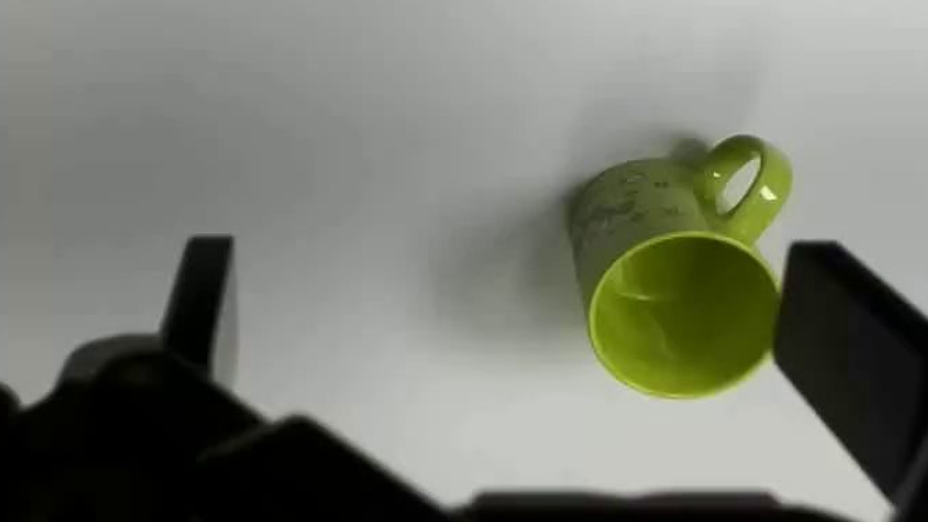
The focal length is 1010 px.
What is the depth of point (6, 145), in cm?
57.3
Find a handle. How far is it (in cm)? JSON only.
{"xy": [738, 151], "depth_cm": 48.2}
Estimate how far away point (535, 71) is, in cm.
51.7
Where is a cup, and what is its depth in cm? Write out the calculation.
Position in the image: (677, 278)
Endpoints: (671, 161), (719, 389)
Size in the image = sqrt((719 - 671)^2 + (389 - 161)^2) = 233 px
Physical size: about 11.2 cm
Depth = focal length * physical size / size in the image = 1010 * 11.2 / 233 = 48.5 cm
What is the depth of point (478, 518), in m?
0.09
